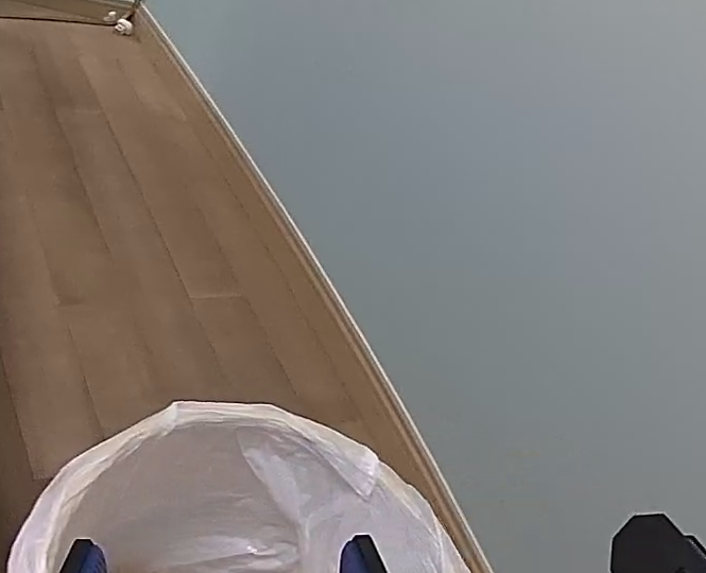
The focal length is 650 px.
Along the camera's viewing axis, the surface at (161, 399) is 96.7 cm out.
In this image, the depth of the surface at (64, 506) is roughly 26.3 cm.
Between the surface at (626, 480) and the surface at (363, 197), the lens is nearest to the surface at (626, 480).
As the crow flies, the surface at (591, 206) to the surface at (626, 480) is 37.5 cm.
